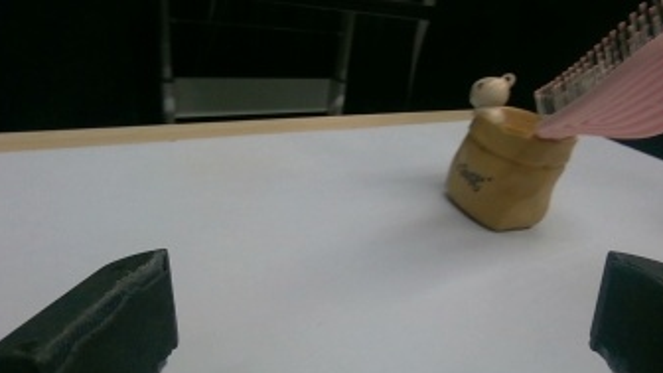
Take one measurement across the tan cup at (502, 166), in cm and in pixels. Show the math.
True span ≈ 7.8 cm
Edges: (460, 145), (552, 191)
Span in pixels = sqrt((552 - 460)^2 + (191 - 145)^2) = 103 px
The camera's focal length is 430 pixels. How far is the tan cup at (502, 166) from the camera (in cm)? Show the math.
Distance from the camera = focal length * true span / span in pixels = 430 * 7.8 / 103 = 32.6 cm
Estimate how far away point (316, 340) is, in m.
0.217
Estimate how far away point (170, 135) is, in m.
0.398
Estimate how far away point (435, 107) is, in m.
1.701
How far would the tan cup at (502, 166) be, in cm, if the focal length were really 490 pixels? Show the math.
Distance from the camera = focal length * true span / span in pixels = 490 * 7.8 / 103 = 37.1 cm
